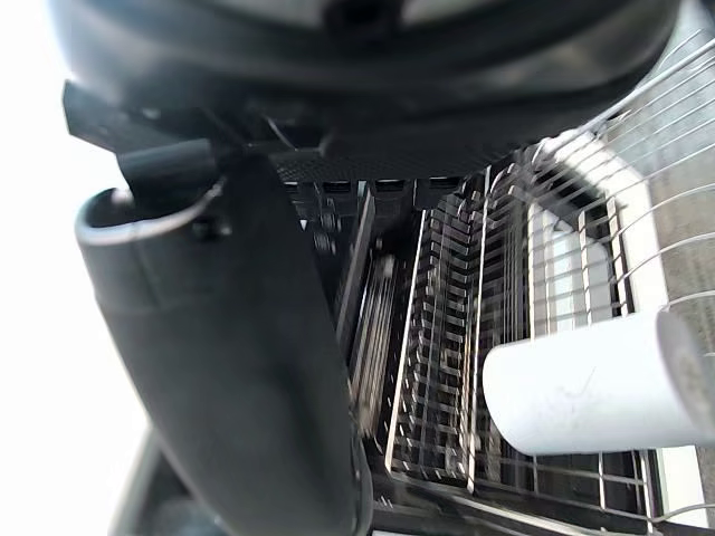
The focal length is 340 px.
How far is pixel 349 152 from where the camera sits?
0.065m

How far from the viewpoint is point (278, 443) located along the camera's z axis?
6.3cm

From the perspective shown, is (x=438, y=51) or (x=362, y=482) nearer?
(x=438, y=51)

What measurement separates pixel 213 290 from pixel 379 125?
0.037m

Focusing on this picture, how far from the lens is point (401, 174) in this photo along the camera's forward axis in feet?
0.260

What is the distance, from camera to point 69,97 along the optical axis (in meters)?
0.048

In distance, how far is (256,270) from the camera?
5.5 centimetres

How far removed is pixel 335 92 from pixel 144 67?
0.085 ft

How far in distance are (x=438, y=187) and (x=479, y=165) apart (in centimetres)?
3.0

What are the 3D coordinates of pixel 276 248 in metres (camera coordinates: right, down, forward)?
(-0.015, -0.004, 0.059)

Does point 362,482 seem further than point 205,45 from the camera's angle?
Yes

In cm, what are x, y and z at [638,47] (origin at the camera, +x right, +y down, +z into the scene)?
(4.0, -3.2, 4.7)

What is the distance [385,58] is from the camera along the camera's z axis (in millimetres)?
45

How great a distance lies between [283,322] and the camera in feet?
0.198

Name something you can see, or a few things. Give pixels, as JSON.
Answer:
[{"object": "cup", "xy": [591, 396]}]

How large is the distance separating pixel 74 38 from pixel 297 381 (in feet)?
0.200

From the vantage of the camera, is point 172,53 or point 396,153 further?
point 396,153

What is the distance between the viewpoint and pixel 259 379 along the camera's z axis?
59mm
